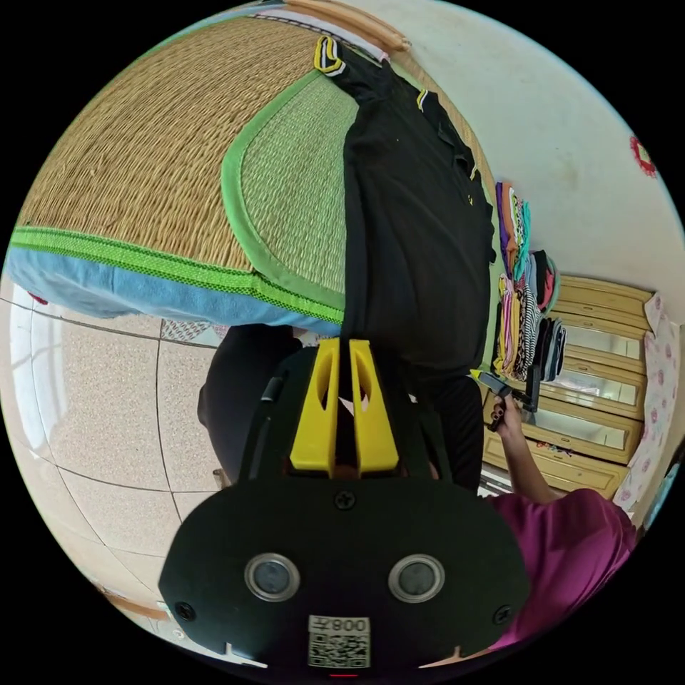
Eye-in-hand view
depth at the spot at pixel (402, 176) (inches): 11.1
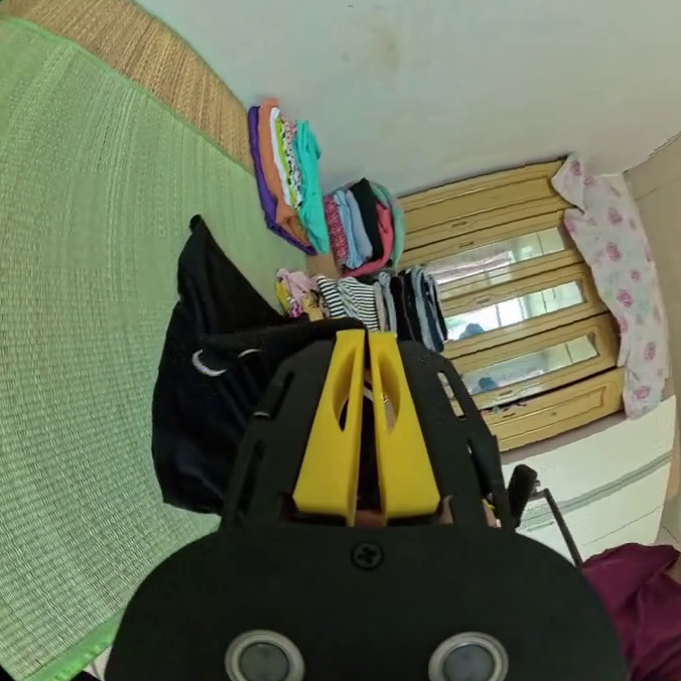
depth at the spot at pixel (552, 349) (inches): 70.6
